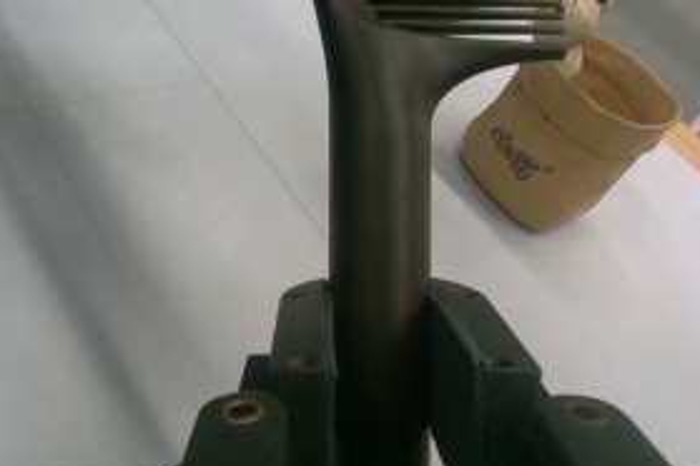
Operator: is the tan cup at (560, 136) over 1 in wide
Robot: yes
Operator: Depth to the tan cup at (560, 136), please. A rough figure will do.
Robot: Close to 26 cm.
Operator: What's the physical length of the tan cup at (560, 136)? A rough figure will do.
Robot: Estimated 10 cm.
